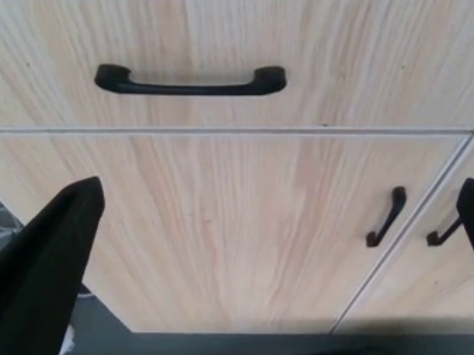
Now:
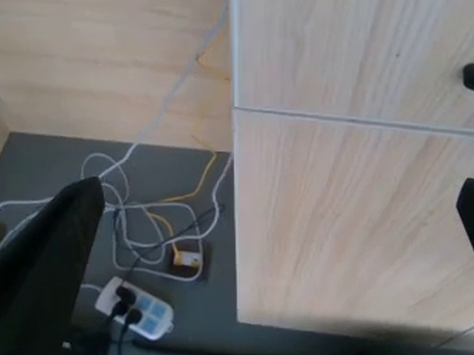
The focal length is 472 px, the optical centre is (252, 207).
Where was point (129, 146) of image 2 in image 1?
hidden
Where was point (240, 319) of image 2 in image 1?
[132, 329]
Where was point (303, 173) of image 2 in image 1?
[51, 185]
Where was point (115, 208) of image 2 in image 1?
[10, 232]
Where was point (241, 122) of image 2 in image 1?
out of view
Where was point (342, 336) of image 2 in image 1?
[239, 334]
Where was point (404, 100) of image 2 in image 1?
[74, 106]
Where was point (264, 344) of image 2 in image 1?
[162, 351]
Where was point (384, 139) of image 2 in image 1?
[93, 144]
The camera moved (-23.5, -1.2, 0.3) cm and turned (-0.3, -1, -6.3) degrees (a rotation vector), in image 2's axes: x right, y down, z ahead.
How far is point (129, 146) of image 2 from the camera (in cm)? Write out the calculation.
Same point in image 1: hidden, so can't triangulate
Estimated depth ≈ 120.7 cm
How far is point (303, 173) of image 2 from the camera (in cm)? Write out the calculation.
Same point in image 1: (51, 185)
Lens distortion: small
Corrected for the turn = (51, 185) rotated by (0.3, 1, 6.3) degrees = (64, 161)
Parallax in x = 64 - 303 = -239 px
Pixels from centre = 64 - 252 = -188 px
Depth = (focal length * move right - pixels from centre * move ahead) / parallax = (472 * (-23.5) - (-188) * 0.3) / (-239) = (-11092 - (-56.4)) / (-239) = -11035.6 / (-239) = 46.2 cm
